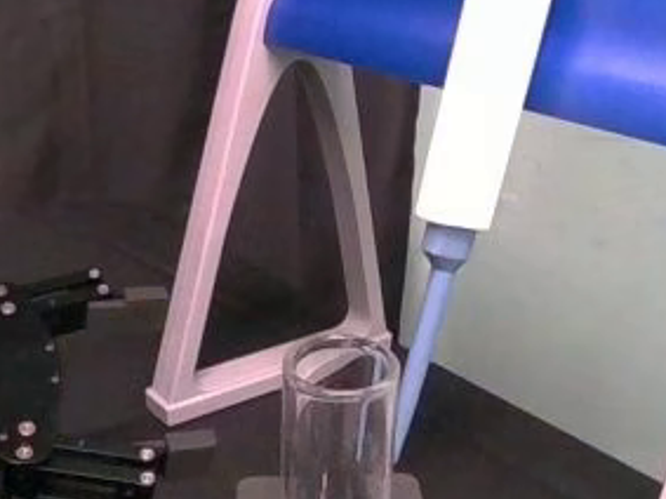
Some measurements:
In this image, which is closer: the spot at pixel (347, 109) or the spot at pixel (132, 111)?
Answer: The spot at pixel (347, 109)
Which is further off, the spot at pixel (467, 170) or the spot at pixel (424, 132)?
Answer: The spot at pixel (424, 132)
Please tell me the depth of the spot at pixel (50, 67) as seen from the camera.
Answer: Approx. 751mm
